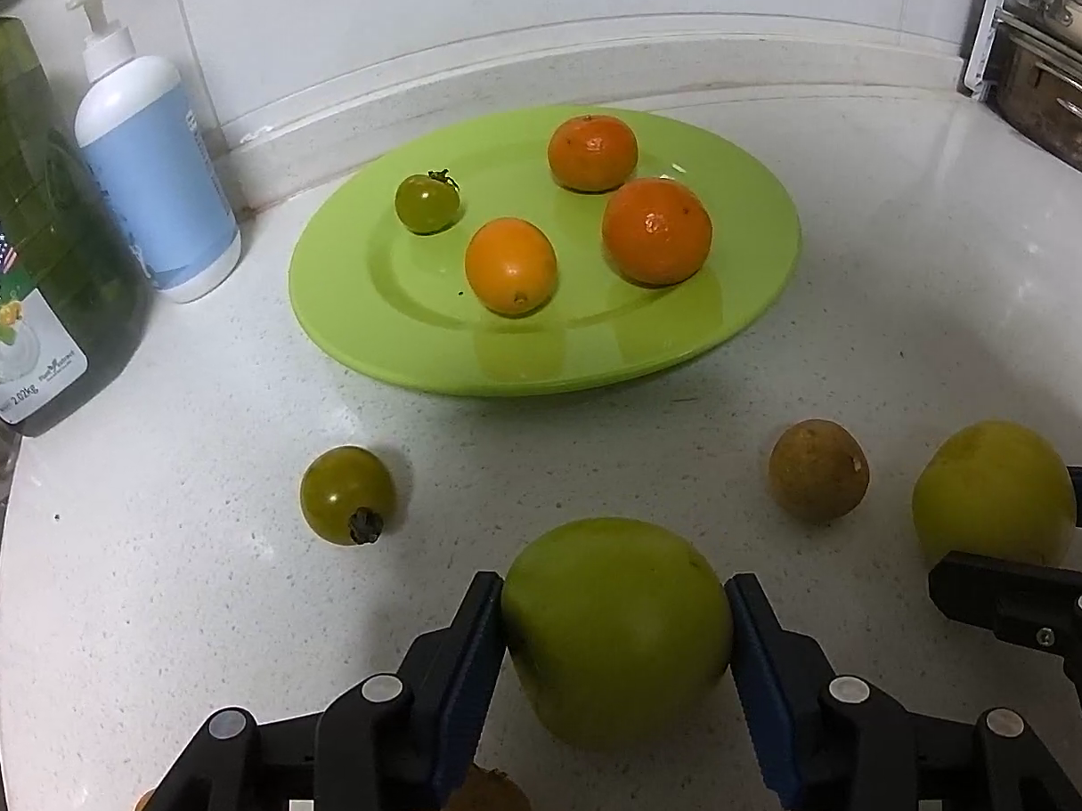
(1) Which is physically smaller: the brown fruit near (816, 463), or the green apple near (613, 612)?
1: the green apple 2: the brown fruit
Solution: 2
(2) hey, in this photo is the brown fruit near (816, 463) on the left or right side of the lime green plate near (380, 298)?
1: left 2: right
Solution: 2
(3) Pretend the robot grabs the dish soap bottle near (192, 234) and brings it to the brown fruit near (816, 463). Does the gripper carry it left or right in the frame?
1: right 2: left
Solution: 1
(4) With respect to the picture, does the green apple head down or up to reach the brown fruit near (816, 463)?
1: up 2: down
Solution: 1
